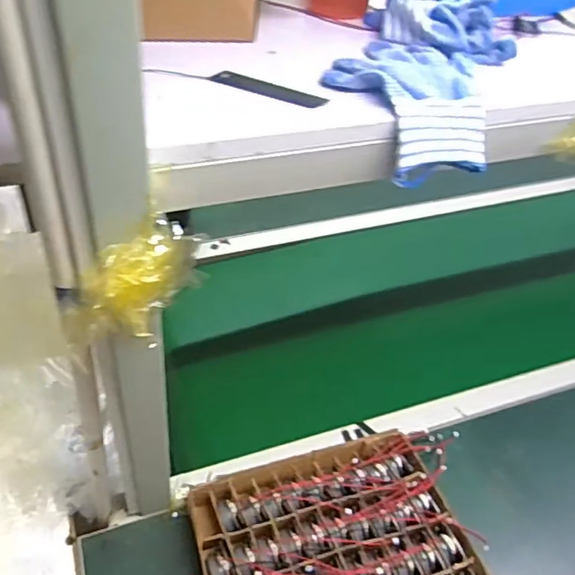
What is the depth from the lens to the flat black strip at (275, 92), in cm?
44.9
